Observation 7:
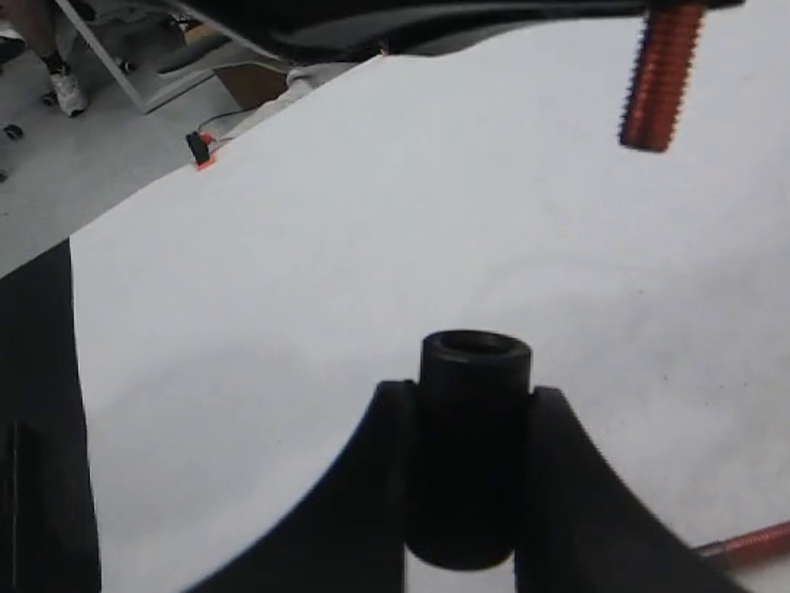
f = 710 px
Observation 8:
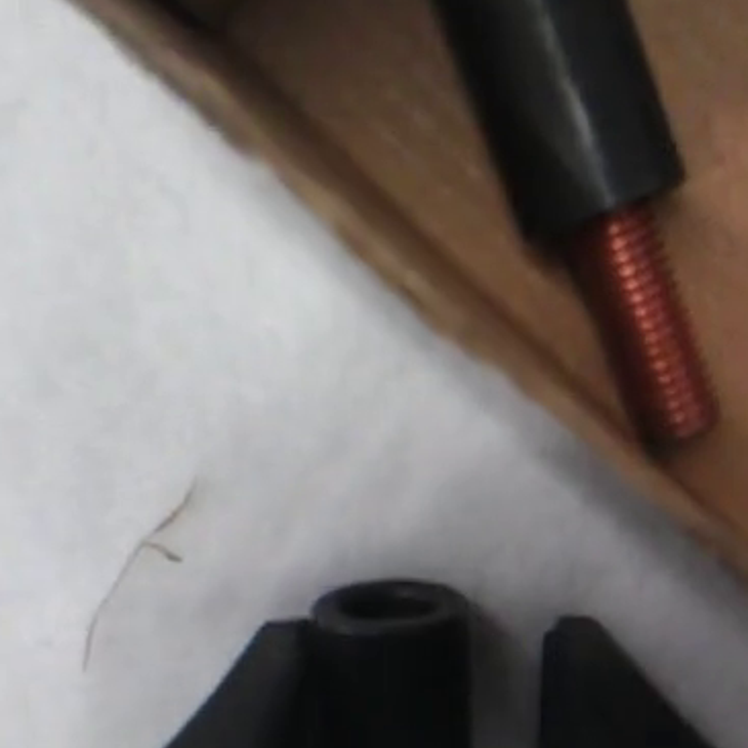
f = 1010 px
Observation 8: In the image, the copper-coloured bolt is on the right.
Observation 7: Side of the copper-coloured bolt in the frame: right.
